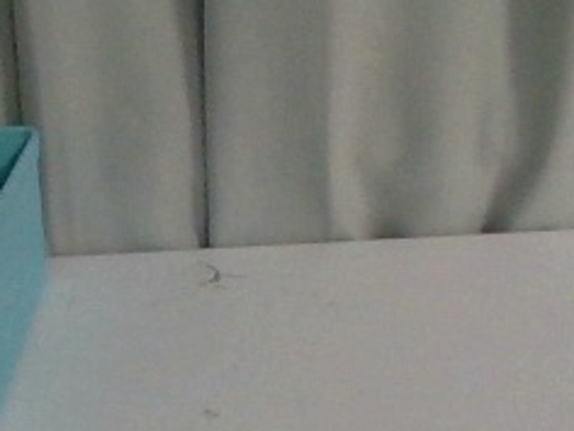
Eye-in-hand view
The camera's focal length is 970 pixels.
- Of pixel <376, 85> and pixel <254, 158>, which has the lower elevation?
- pixel <254, 158>
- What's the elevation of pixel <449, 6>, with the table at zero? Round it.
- approximately 6 inches
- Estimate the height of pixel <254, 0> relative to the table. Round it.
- approximately 7 inches
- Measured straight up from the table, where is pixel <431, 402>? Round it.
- approximately 0 inches
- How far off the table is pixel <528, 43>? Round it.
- approximately 5 inches
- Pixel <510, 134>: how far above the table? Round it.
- approximately 3 inches
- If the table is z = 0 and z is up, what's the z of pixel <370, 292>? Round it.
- approximately 0 inches
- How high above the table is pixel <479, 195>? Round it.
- approximately 1 inch
